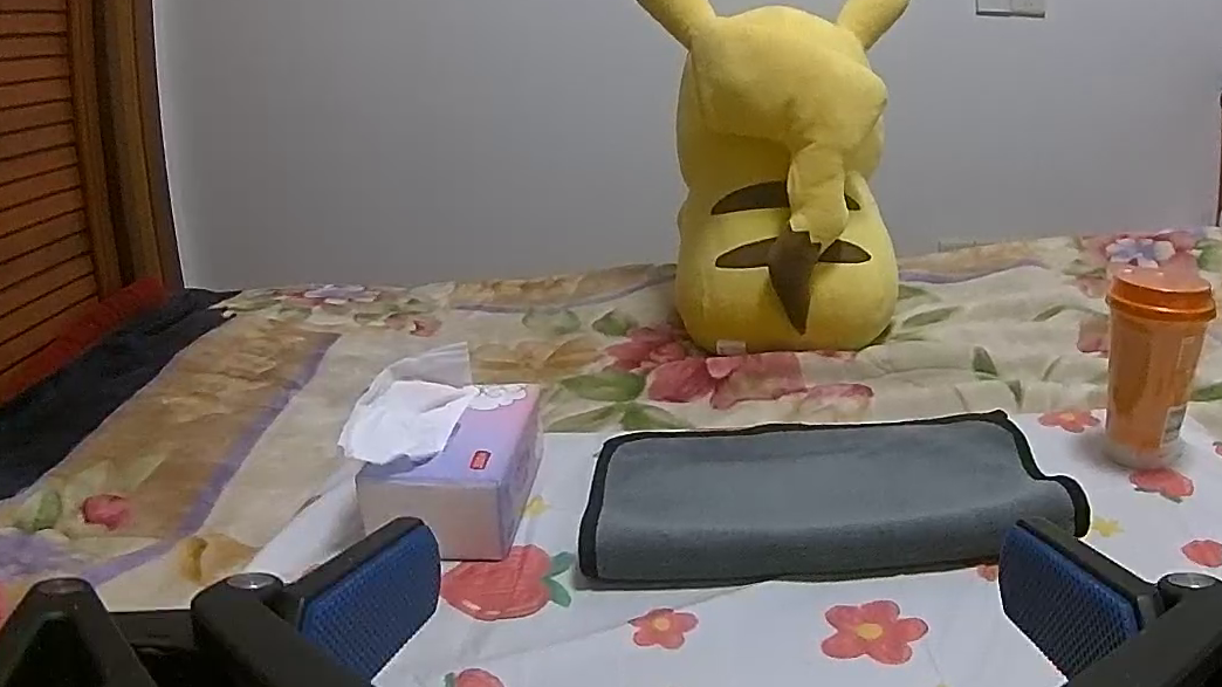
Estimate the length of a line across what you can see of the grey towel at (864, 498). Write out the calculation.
Physical span ~ 29.4 cm
Endpoints: (583, 515), (1080, 486)
Span in pixels = sqrt((1080 - 583)**2 + (515 - 486)**2) = 498 px
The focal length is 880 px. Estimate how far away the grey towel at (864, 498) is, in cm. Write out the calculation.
Distance = focal length * physical span / span in pixels = 880 * 29.4 / 498 = 52.0 cm
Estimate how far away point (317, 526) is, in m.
0.508
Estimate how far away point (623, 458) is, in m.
0.592
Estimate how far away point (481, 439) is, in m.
0.513
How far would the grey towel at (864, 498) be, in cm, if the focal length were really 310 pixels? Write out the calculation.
Distance = focal length * physical span / span in pixels = 310 * 29.4 / 498 = 18.3 cm
